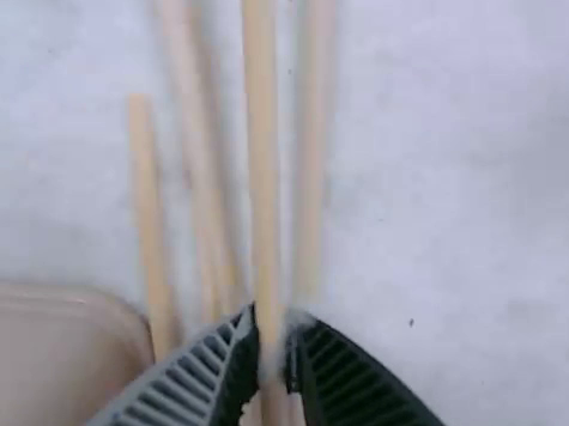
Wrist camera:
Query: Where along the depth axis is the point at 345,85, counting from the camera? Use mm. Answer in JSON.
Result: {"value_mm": 132}
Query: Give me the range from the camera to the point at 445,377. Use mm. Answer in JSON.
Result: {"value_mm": 162}
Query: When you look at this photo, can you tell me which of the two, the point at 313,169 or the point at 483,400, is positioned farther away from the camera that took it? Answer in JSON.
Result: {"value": "point at 483,400"}
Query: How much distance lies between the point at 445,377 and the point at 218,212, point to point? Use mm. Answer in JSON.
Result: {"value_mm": 83}
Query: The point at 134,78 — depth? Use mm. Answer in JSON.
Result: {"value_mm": 133}
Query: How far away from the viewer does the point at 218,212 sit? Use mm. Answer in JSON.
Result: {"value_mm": 146}
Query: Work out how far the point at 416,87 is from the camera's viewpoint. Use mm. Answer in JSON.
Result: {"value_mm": 132}
